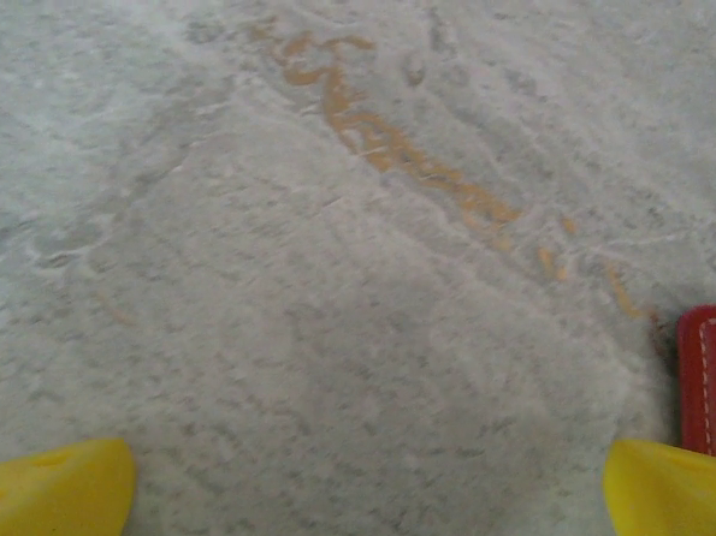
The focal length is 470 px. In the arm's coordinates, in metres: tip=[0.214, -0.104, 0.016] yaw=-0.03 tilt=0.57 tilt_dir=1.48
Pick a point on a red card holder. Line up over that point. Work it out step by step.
Red card holder: pixel (709, 329)
Spot straight below the gripper: (366, 461)
Error right in the picture ≈ 0.067 m
Error up in the picture ≈ 0.027 m
Picture right, in the arm's axes = (cos(yaw), sin(yaw)) = (cos(-0.03), sin(-0.03)) = (1.000, -0.030)
Picture up, in the arm's axes = (-sin(yaw), cos(yaw)) = (0.030, 1.000)
Move = error right · picture right + error up · picture up = 0.067 · (1.000, -0.030) + 0.027 · (0.030, 1.000) = (0.068, 0.025) m
Goal = tip + move = (0.214, -0.104) + (0.068, 0.025) = (0.282, -0.079) m
Distance to move = √(0.068² + 0.025²) = 0.072 m
Lined up already (within 0.02 m)? 0.072 ≥ 0.02, so no
